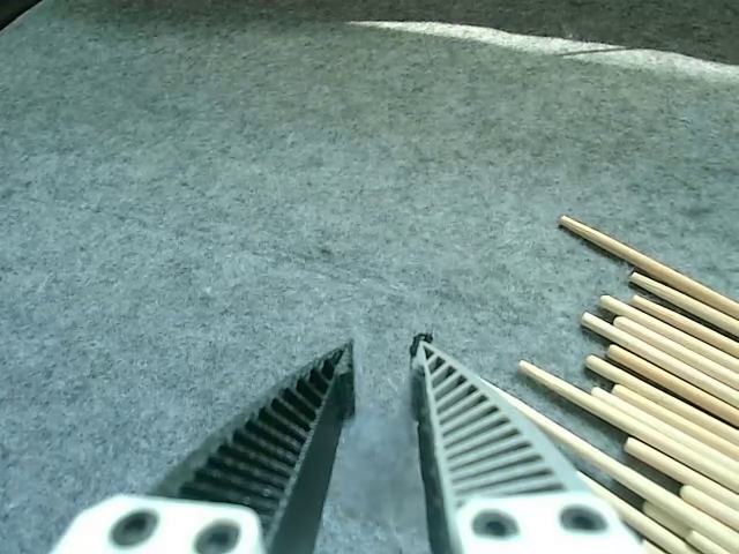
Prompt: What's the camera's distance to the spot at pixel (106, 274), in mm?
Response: About 260 millimetres from the camera.

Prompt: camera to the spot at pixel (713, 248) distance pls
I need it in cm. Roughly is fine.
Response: Roughly 23 centimetres from the viewpoint.

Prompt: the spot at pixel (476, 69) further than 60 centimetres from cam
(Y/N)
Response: N

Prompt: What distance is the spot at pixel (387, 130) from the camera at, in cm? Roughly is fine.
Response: Close to 30 centimetres.

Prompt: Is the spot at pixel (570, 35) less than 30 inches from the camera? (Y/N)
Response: Y

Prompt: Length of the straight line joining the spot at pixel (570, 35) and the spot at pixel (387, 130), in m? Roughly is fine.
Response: Just about 0.14 metres.

